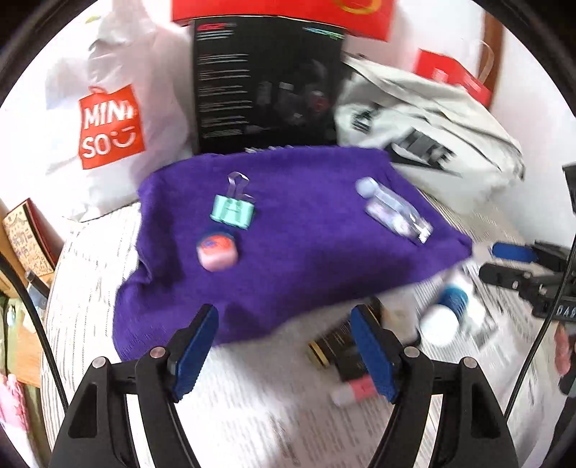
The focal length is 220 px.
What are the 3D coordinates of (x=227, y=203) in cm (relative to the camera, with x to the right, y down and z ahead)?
(-6.0, -4.9, 22.4)

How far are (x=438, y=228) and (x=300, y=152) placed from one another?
21.1cm

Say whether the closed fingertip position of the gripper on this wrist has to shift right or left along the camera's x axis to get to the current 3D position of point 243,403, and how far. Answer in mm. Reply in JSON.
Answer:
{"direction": "left", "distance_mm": 28}

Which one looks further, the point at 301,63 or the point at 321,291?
the point at 301,63

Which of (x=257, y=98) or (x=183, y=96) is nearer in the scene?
(x=183, y=96)

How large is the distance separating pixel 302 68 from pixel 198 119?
0.16 m

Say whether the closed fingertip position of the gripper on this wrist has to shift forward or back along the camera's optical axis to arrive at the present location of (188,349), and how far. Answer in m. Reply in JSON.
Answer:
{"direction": "back", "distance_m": 0.056}

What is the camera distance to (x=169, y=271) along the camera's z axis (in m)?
0.17

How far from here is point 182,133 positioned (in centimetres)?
24.7

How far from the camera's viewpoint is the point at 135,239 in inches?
8.36

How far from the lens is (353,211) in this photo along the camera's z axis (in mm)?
260

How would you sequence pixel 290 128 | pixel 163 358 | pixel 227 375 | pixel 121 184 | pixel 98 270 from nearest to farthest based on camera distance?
pixel 163 358 < pixel 227 375 < pixel 98 270 < pixel 121 184 < pixel 290 128

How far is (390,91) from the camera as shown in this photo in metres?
0.24

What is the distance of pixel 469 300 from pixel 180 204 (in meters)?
0.33

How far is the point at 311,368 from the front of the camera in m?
0.15

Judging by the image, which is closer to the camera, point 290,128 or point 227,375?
point 227,375

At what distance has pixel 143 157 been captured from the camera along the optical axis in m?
0.20

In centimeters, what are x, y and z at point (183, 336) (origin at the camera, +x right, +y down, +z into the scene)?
(-4.4, 3.7, 8.3)

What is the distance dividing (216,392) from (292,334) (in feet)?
0.24

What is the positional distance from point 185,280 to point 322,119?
0.30 m

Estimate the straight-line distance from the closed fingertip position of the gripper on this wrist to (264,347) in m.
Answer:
0.05

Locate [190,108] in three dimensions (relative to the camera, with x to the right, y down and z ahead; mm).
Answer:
(-127, -192, 235)

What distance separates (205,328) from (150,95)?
0.732ft

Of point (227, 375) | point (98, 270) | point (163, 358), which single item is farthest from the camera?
point (98, 270)

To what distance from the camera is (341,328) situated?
16.1cm

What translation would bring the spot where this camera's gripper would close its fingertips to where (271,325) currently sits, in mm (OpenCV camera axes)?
(-10, 23, 30)

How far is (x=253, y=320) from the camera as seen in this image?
0.15 m
